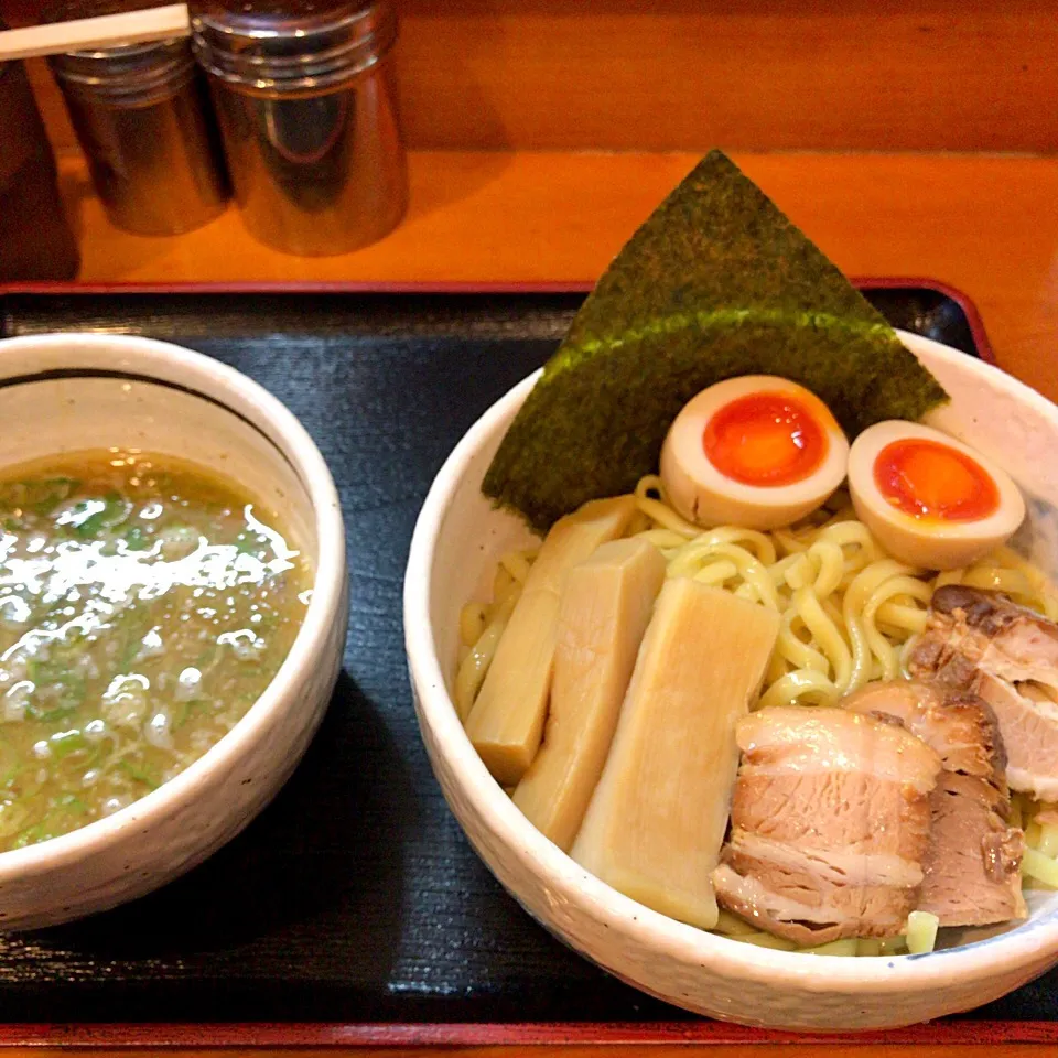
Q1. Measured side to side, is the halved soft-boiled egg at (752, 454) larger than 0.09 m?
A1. no

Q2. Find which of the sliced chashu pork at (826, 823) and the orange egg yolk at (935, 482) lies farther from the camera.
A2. the orange egg yolk

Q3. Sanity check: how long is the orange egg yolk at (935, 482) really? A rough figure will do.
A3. 0.03 m

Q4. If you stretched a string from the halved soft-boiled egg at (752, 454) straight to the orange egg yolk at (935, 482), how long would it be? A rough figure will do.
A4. 0.05 m

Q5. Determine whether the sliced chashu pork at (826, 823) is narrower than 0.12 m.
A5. yes

